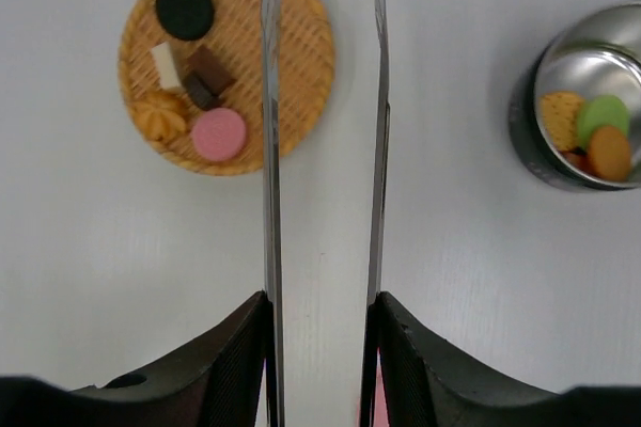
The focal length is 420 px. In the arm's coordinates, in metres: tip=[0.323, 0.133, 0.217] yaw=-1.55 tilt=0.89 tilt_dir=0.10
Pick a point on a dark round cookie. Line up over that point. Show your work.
Dark round cookie: pixel (185, 11)
Spot straight below the gripper: (347, 268)
Offset right in the picture ≈ -0.128 m
Offset up in the picture ≈ 0.204 m
Picture right, in the arm's axes = (cos(yaw), sin(yaw)) = (cos(-1.55), sin(-1.55)) = (0.021, -1.000)
Picture up, in the arm's axes = (-sin(yaw), cos(yaw)) = (1.000, 0.021)
Move = offset right · picture right + offset up · picture up = -0.128 · (0.021, -1.000) + 0.204 · (1.000, 0.021) = (0.201, 0.132) m
New position = tip + move = (0.323, 0.133) + (0.201, 0.132) = (0.524, 0.265) m
Length of the move = √(0.201² + 0.132²) = 0.240 m
Lined up to begin with (within 0.02 m)? 0.240 ≥ 0.02, so no
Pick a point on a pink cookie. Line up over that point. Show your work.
Pink cookie: pixel (218, 133)
Spot straight below the gripper: (347, 268)
Offset right in the picture ≈ -0.102 m
Offset up in the picture ≈ 0.107 m
Picture right, in the arm's axes = (cos(yaw), sin(yaw)) = (cos(-1.55), sin(-1.55)) = (0.021, -1.000)
Picture up, in the arm's axes = (-sin(yaw), cos(yaw)) = (1.000, 0.021)
Move = offset right · picture right + offset up · picture up = -0.102 · (0.021, -1.000) + 0.107 · (1.000, 0.021) = (0.105, 0.104) m
New position = tip + move = (0.323, 0.133) + (0.105, 0.104) = (0.428, 0.237) m
Length of the move = √(0.105² + 0.104²) = 0.148 m
Lined up to begin with (within 0.02 m)? 0.148 ≥ 0.02, so no
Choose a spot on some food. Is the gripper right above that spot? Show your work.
Food: pixel (158, 113)
Spot straight below the gripper: (347, 268)
Offset right in the picture ≈ -0.147 m
Offset up in the picture ≈ 0.122 m
Picture right, in the arm's axes = (cos(yaw), sin(yaw)) = (cos(-1.55), sin(-1.55)) = (0.021, -1.000)
Picture up, in the arm's axes = (-sin(yaw), cos(yaw)) = (1.000, 0.021)
Move = offset right · picture right + offset up · picture up = -0.147 · (0.021, -1.000) + 0.122 · (1.000, 0.021) = (0.119, 0.150) m
New position = tip + move = (0.323, 0.133) + (0.119, 0.150) = (0.442, 0.283) m
Length of the move = √(0.119² + 0.150²) = 0.191 m
Lined up (within 0.02 m)? 0.191 ≥ 0.02, so no
